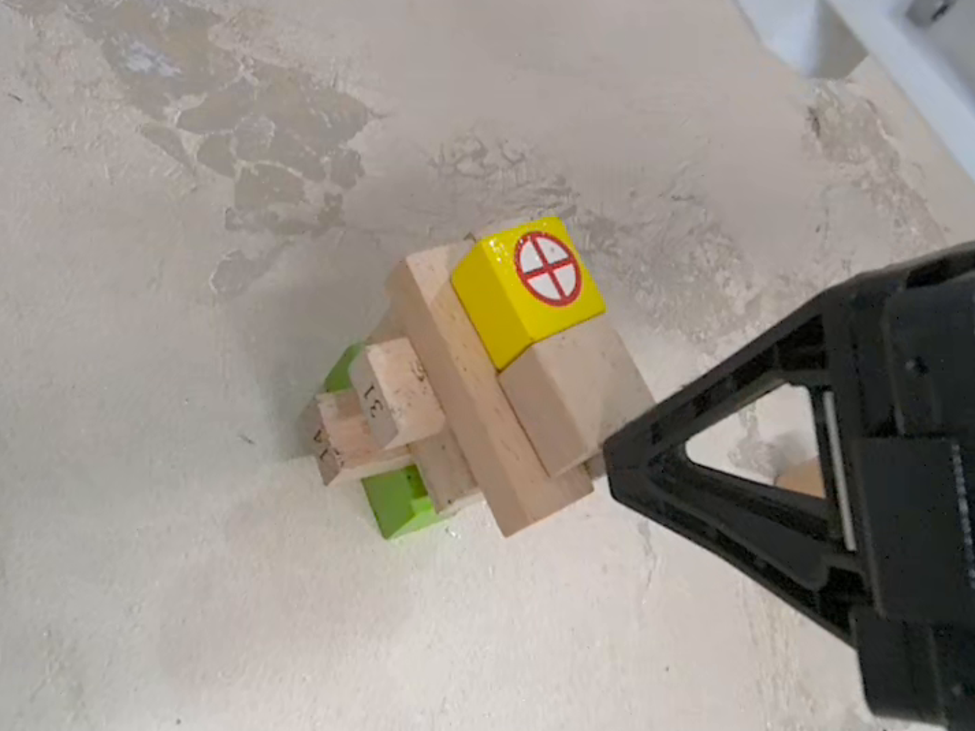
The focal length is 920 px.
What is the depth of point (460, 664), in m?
0.33
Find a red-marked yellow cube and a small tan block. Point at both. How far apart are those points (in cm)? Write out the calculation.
Red-marked yellow cube: at (524, 280), depth ≈ 23.9 cm
Small tan block: at (579, 390), depth ≈ 23.4 cm
Offset across the image ≈ 3.0 cm
Depth offset = 23.9 - 23.4 = 0.5 cm
Straight-line distance = √(offset across the image² + depth offset²) = √(3.0² + 0.5²) = 3.0 cm
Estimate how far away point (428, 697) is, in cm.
31.5
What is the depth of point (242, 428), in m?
0.32
